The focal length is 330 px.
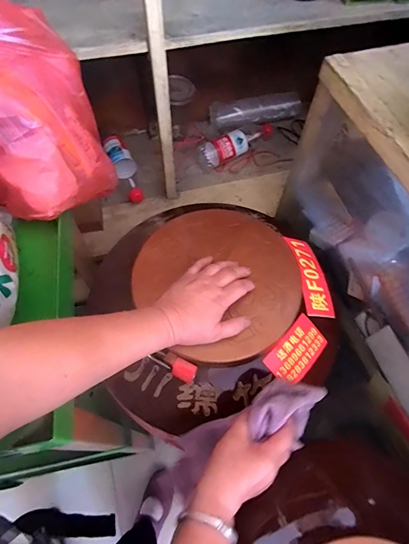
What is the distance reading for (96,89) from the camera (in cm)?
72.1

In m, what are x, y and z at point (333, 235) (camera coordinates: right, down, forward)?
(0.236, -0.067, 0.600)

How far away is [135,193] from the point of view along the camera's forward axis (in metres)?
0.784

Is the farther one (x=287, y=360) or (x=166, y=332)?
(x=287, y=360)

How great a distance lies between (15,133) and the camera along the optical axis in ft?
1.316

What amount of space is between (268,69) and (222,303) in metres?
0.728

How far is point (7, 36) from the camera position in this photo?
39.5 centimetres

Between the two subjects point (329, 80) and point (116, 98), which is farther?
point (116, 98)

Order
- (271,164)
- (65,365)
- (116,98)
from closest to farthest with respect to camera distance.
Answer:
(65,365) → (116,98) → (271,164)

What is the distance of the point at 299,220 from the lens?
2.088ft

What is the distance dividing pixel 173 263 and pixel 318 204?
31.5 centimetres

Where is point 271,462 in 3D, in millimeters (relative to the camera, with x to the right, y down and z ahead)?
(71, 202, 347)

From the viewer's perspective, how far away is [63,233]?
502mm

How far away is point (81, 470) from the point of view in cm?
101.6

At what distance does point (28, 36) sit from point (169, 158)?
0.334 meters

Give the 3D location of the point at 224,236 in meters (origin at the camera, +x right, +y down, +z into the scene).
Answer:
(0.031, -0.052, 0.492)

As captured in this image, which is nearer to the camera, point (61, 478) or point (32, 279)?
point (32, 279)

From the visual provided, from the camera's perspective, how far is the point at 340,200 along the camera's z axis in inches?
24.13

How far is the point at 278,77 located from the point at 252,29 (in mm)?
356

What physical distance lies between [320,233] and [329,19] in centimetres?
36.5

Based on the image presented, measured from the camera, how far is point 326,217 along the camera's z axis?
609 mm

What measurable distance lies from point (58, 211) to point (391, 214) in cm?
55.0

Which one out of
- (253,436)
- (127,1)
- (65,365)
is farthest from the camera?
(127,1)
